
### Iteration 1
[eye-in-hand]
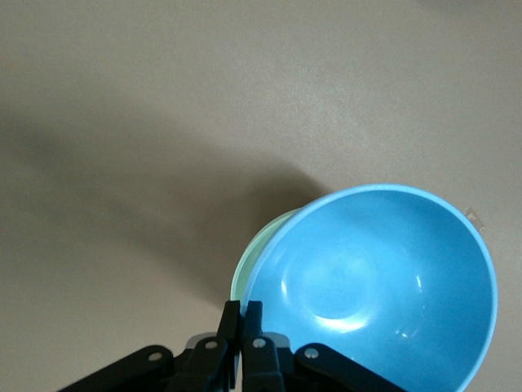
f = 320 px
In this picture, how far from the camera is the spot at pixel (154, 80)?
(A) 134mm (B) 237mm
B

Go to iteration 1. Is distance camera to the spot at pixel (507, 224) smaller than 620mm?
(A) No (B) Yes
B

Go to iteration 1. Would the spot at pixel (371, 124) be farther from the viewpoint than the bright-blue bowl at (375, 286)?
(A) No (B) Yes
B


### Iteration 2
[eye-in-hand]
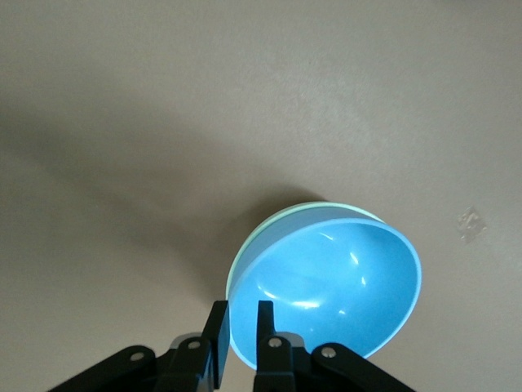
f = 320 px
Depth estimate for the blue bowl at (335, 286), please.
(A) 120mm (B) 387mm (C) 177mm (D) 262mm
D

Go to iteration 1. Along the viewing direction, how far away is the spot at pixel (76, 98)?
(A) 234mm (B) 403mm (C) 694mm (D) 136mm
A

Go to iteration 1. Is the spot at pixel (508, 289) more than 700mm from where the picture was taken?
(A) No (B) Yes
A


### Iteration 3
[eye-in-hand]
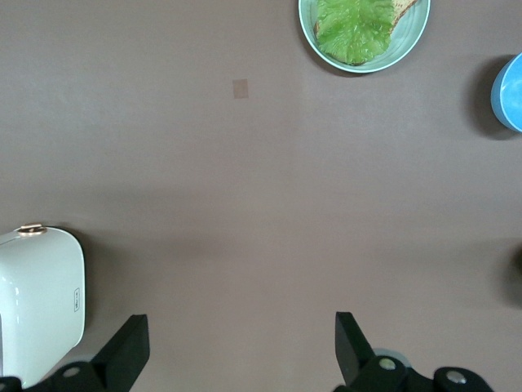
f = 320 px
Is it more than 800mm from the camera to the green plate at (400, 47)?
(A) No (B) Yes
A

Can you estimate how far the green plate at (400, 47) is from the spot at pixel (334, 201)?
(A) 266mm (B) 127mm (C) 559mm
A

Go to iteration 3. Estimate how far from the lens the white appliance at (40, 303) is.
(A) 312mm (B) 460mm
B

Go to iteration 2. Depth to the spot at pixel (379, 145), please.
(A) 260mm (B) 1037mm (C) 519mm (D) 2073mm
A

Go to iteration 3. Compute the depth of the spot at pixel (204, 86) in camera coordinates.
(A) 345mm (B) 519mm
B

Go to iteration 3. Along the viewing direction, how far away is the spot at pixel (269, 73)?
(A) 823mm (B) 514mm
B

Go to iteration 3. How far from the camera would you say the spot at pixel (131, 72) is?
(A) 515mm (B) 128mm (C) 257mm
A

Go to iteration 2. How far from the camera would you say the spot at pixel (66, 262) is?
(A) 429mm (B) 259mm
B

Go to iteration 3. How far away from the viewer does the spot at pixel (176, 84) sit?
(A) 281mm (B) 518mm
B

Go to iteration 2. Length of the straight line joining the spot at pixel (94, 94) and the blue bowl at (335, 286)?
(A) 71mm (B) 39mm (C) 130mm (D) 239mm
D

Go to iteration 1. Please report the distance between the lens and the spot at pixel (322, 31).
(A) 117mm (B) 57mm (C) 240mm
C

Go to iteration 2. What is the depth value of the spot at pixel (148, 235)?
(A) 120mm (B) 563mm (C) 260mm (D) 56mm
C

